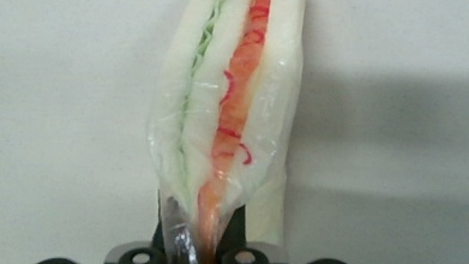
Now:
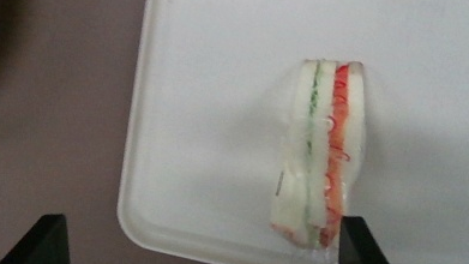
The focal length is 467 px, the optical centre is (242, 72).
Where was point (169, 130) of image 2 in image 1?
[3, 119]
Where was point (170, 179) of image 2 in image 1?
[19, 199]
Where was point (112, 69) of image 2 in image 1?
out of view
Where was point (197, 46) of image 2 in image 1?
out of view
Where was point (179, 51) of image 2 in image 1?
out of view
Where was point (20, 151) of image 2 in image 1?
out of view
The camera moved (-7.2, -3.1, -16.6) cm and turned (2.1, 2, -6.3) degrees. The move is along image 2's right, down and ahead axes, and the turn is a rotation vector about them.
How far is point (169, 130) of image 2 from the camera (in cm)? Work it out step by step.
In image 1: (3, 119)
Lens distortion: small
Corrected for the turn = (3, 119) rotated by (-2.1, -2, 6.3) degrees = (-24, 109)
Disparity in x = -24 - 169 = -193 px
Pixels from centre = -24 - 242 = -266 px
Depth = (focal length * move right - pixels from centre * move ahead) / disparity = (467 * (-7.2) - (-266) * (-16.6)) / (-193) = (-3362.4 - 4415.6) / (-193) = -7778 / (-193) = 40.3 cm
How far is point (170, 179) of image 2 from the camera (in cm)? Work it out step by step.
In image 1: (19, 199)
Lens distortion: small
Corrected for the turn = (19, 199) rotated by (-2.1, -2, 6.3) degrees = (-18, 193)
Disparity in x = -18 - 170 = -188 px
Pixels from centre = -18 - 242 = -260 px
Depth = (focal length * move right - pixels from centre * move ahead) / disparity = (467 * (-7.2) - (-260) * (-16.6)) / (-188) = (-3362.4 - 4316) / (-188) = -7678.4 / (-188) = 40.8 cm
